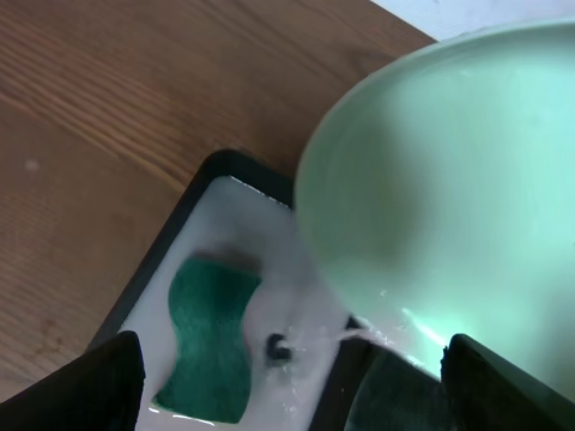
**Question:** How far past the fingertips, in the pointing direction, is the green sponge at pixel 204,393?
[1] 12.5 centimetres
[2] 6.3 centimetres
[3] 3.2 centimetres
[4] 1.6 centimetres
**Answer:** [1]

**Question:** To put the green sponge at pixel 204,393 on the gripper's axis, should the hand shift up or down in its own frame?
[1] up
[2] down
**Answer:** [2]

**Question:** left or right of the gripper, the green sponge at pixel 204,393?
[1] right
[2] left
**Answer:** [2]

